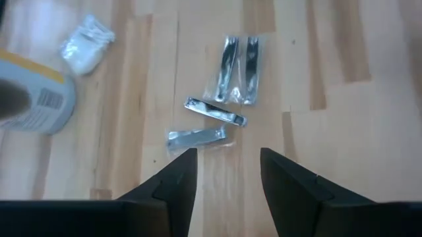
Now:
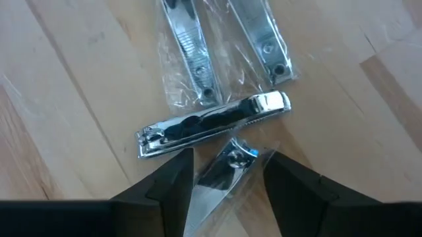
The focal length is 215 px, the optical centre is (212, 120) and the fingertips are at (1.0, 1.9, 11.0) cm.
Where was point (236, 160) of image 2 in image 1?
[218, 135]
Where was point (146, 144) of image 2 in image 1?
[188, 104]
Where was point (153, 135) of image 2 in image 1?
[192, 103]
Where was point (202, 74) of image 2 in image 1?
[222, 88]
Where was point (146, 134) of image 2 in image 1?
[190, 100]
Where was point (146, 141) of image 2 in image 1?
[188, 103]
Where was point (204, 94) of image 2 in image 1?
[218, 96]
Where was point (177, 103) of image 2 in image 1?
[206, 95]
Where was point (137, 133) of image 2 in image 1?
[187, 97]
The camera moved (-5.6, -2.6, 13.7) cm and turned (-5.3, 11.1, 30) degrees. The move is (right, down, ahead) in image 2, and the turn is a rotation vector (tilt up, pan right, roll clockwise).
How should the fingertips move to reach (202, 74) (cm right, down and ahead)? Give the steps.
Match in image 1: (222, 88)
Lens distortion: small
With the camera's turn undone = (222, 88) rotated by (5.3, -11.1, -30) degrees = (158, 78)
Parallax in x = 158 − 202 = -44 px
Pixels from centre = 158 − 212 = -54 px
Depth = (focal length × move right − pixels from centre × move ahead) / parallax = (215 × (-5.6) − (-54) × 13.7) / (-44) = (-1204 − (-739.8)) / (-44) = -464.2 / (-44) = 10.5 cm
Right of the camera = (x − centre x) × depth / focal length = (202 − 212) × 10.5 / 215 = -0.5 cm
Down from the camera = (y − centre y) × depth / focal length = (74 − 120) × 10.5 / 215 = -2.2 cm
Offset = (right, down, depth) − fingertips = (-0.5, -2.2, 10.5) − (1.0, 1.9, 11.0) = (-1.5, -4.1, -0.5) cm
Would the fingertips close on that exact spot? no
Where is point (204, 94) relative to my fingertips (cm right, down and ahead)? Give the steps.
Match in image 1: (218, 96)
Lens distortion: small
With the camera's turn undone = (218, 96) rotated by (5.3, -11.1, -30) degrees = (159, 87)
Parallax in x = 159 − 204 = -45 px
Pixels from centre = 159 − 212 = -53 px
Depth = (focal length × move right − pixels from centre × move ahead) / parallax = (215 × (-5.6) − (-53) × 13.7) / (-45) = (-1204 − (-726.1)) / (-45) = -477.9 / (-45) = 10.6 cm
Right of the camera = (x − centre x) × depth / focal length = (204 − 212) × 10.6 / 215 = -0.4 cm
Down from the camera = (y − centre y) × depth / focal length = (94 − 120) × 10.6 / 215 = -1.3 cm
Offset = (right, down, depth) − fingertips = (-0.4, -1.3, 10.6) − (1.0, 1.9, 11.0) = (-1.4, -3.2, -0.4) cm
Would the fingertips close on that exact spot? no
